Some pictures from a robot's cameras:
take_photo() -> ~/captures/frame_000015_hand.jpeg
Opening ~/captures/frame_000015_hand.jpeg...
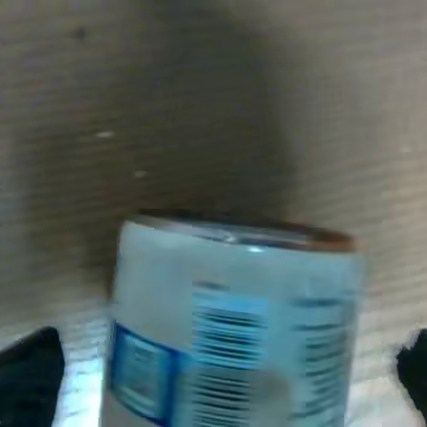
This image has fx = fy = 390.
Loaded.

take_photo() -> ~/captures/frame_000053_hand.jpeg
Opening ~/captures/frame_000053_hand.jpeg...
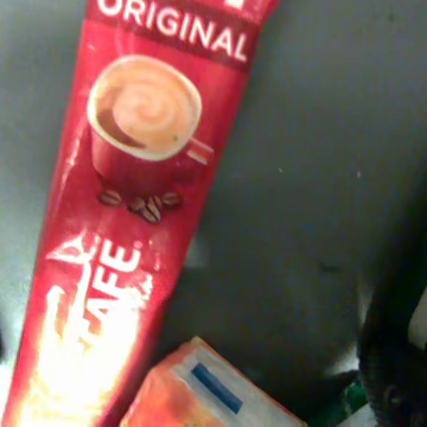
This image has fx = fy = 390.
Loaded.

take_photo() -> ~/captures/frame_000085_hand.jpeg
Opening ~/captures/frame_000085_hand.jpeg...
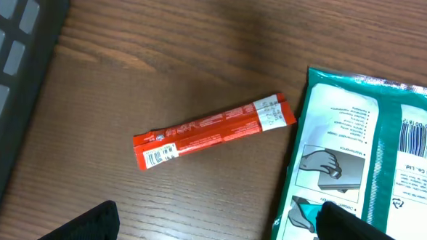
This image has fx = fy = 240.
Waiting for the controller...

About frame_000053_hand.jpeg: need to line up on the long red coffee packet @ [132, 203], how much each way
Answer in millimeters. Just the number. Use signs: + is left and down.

+8, -41

